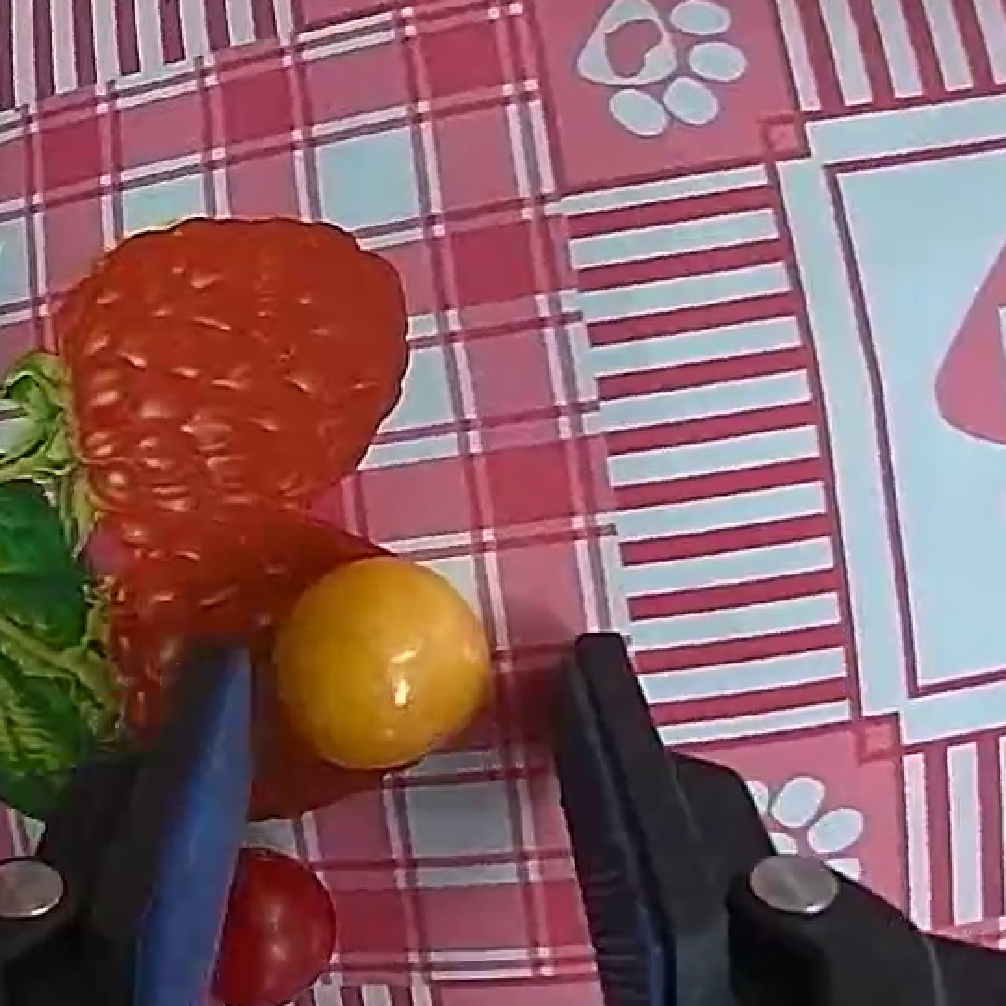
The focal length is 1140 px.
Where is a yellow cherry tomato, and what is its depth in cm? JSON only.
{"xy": [381, 656], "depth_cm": 11.4}
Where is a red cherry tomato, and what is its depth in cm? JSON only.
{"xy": [277, 923], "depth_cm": 11.9}
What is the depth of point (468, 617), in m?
0.122
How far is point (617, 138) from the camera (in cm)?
13.1
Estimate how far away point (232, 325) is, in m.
0.142
